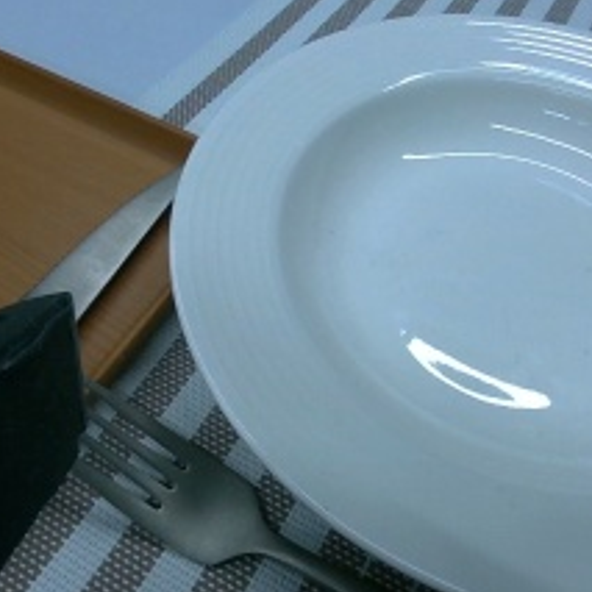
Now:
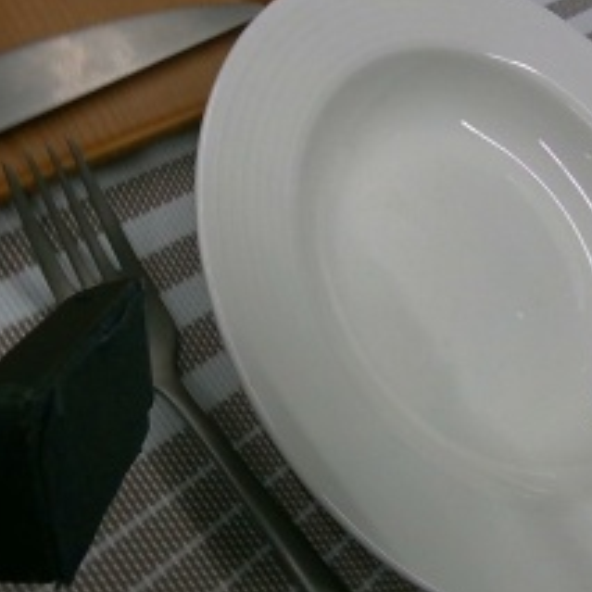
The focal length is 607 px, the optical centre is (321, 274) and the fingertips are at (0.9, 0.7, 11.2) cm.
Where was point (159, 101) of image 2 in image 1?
[144, 289]
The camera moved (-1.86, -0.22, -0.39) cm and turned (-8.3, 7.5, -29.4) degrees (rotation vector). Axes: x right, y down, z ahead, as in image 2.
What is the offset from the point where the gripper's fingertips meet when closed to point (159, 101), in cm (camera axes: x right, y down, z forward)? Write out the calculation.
Match in image 1: (144, 289)
Lens distortion: small
Without the rotation = (144, 289) rotated by (8.3, -7.5, 29.4) degrees = (93, 87)
Parallax in x = 93 − 159 = -66 px
Pixels from centre = 93 − 321 = -228 px
Depth = (focal length × move right − pixels from centre × move ahead) / parallax = (607 × (-1.86) − (-228) × (-0.39)) / (-66) = (-1129.02 − 88.92) / (-66) = -1217.94 / (-66) = 18.5 cm
Right of the camera = (x − centre x) × depth / focal length = (159 − 321) × 18.5 / 607 = -4.9 cm
Down from the camera = (y − centre y) × depth / focal length = (101 − 274) × 18.5 / 607 = -5.3 cm
Offset = (right, down, depth) − fingertips = (-4.9, -5.3, 18.5) − (0.9, 0.7, 11.2) = (-5.8, -6.0, 7.3) cm
Would the fingertips close on that exact spot? no
